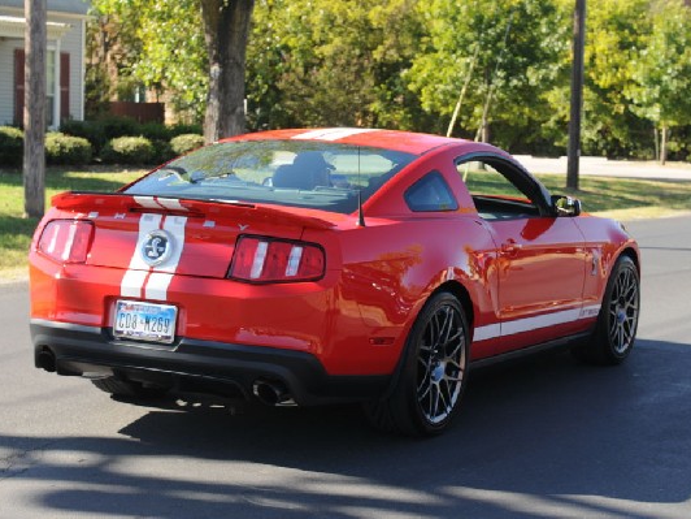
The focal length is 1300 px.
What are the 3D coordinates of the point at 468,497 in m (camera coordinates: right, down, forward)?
(0.54, 1.05, 5.77)

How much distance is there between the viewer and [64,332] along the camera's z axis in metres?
6.28

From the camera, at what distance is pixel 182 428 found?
681cm

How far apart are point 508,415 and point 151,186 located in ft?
7.87

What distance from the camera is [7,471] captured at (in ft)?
19.4

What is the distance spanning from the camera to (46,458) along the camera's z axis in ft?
20.2

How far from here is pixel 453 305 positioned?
6810mm

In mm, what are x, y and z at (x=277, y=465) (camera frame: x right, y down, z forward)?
(-323, 972, 6171)

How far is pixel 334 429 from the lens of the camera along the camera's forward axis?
22.7 ft

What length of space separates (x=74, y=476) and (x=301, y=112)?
33.3 m

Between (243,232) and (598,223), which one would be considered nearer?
(243,232)

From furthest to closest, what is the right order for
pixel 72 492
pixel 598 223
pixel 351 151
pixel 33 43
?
pixel 33 43 > pixel 598 223 > pixel 351 151 > pixel 72 492

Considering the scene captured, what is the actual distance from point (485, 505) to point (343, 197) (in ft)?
5.99

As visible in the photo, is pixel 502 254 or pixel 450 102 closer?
pixel 502 254

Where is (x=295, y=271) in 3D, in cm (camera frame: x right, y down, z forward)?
(-23, 5, 598)

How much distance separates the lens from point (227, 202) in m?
6.14

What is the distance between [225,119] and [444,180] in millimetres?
13798

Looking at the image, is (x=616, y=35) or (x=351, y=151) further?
(x=616, y=35)

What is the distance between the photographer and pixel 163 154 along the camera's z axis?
30445 mm

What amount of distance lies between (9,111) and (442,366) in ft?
89.8

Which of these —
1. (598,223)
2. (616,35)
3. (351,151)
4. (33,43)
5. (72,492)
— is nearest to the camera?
(72,492)

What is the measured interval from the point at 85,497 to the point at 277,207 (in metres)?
1.68

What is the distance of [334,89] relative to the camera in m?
38.7
